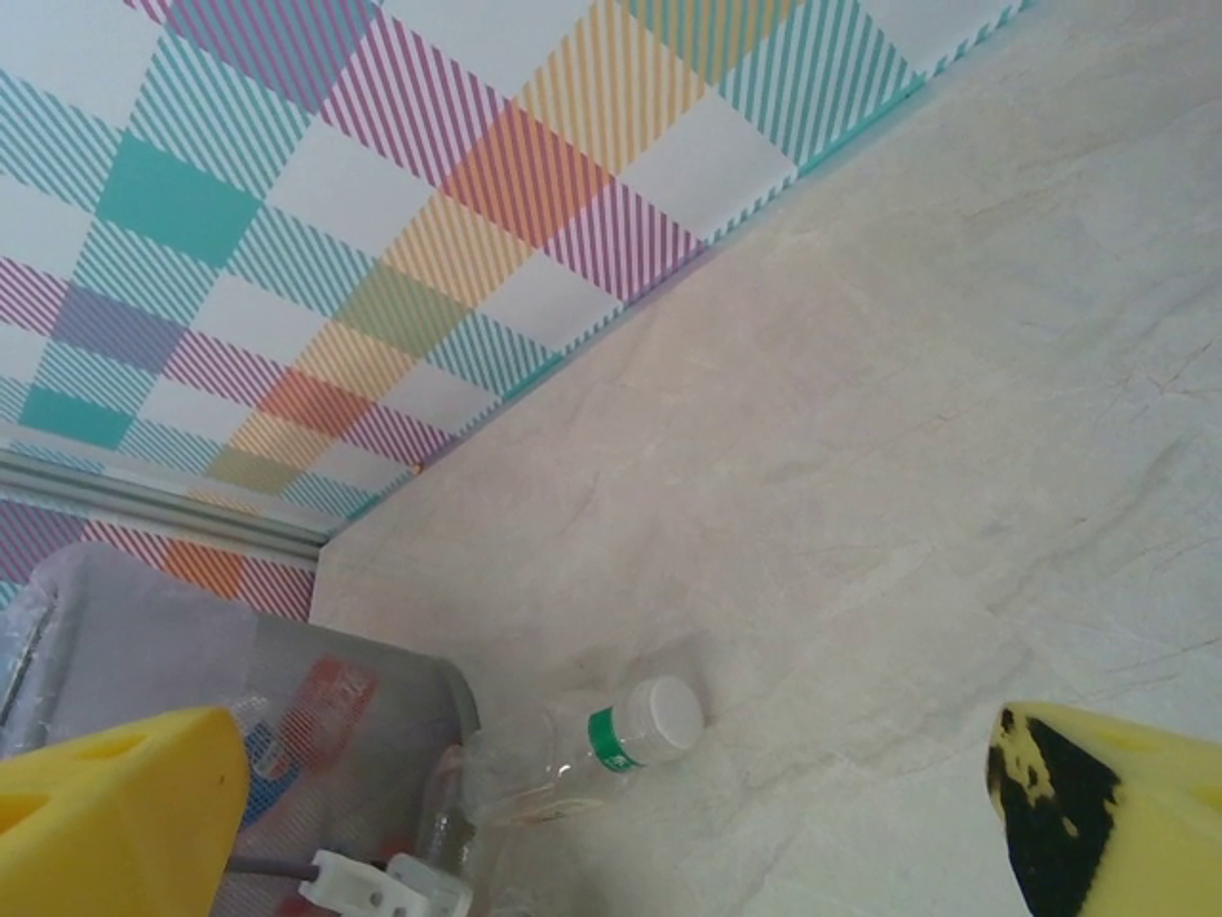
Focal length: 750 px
**Which way should the camera turn, left or right, for the red label at (333, 698) to still be visible after whatever is at the centre of the current view has left the frame?
(1) right
(2) left**
2

**Tap the red label at (333, 698) on its left side, camera view. Does the red label at (333, 698) end up closer or farther, relative to the white-capped bottle at (562, 759)?
(1) farther
(2) closer**
2

